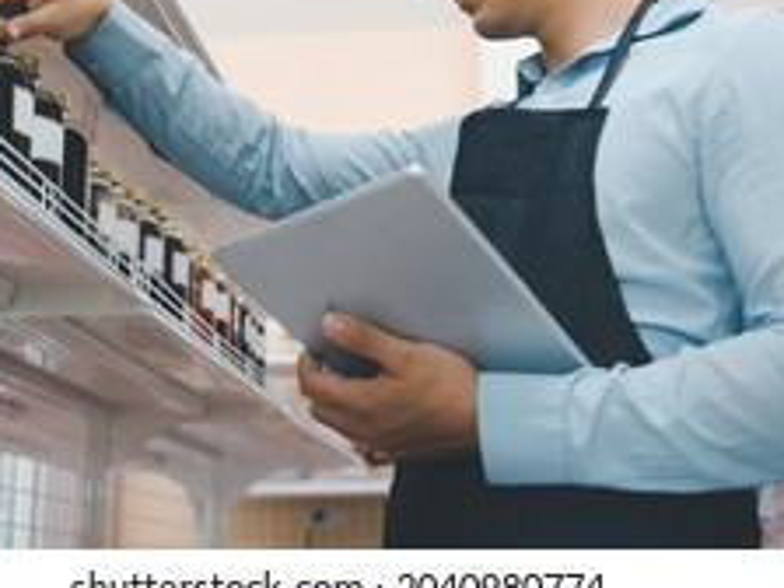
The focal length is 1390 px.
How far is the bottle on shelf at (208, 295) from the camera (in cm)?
229.3
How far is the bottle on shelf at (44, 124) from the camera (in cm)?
147.3
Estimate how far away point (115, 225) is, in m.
1.757
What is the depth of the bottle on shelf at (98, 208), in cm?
170.1
